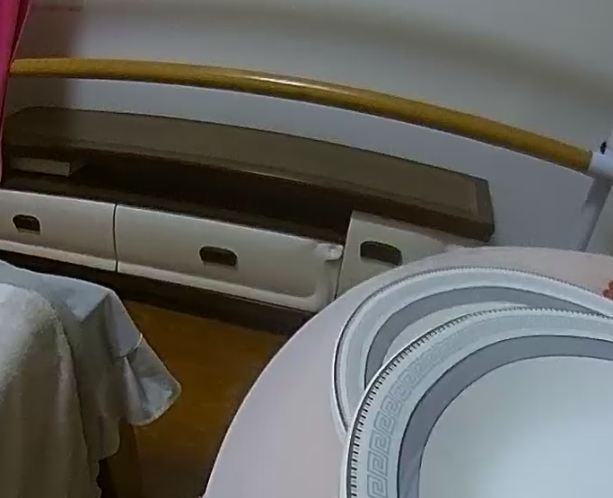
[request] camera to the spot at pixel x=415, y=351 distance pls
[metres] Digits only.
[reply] 0.16
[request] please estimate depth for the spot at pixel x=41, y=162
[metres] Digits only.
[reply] 1.45
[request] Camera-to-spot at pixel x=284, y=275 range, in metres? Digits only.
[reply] 1.36
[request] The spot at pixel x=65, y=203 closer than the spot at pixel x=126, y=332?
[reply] nope
